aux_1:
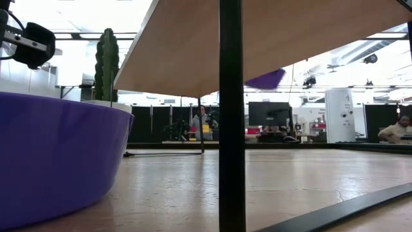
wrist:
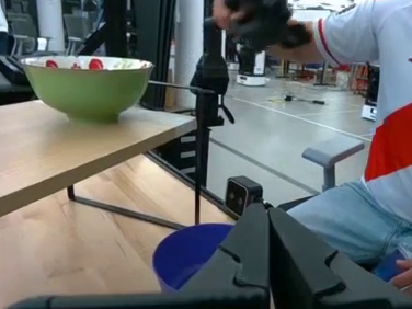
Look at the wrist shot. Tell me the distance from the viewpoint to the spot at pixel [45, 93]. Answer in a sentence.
The spot at pixel [45, 93] is at a depth of 35.6 centimeters.
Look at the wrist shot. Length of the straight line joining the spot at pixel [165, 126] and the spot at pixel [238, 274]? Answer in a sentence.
Going straight from the spot at pixel [165, 126] to the spot at pixel [238, 274] covers 31.3 centimeters.
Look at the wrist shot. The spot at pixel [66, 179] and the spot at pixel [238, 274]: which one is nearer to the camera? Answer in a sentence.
Between the spot at pixel [66, 179] and the spot at pixel [238, 274], the one more in the foreground is the spot at pixel [238, 274].
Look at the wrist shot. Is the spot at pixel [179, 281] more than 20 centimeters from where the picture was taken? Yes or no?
Yes
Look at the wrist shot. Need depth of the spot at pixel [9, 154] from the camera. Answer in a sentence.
The spot at pixel [9, 154] appears at a camera distance of 28.4 centimeters.
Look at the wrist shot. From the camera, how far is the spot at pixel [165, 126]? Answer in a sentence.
The spot at pixel [165, 126] has a depth from the camera of 36.9 centimeters.
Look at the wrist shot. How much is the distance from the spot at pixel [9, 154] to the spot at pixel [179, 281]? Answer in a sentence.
A straight line from the spot at pixel [9, 154] to the spot at pixel [179, 281] would be 17.4 centimeters long.
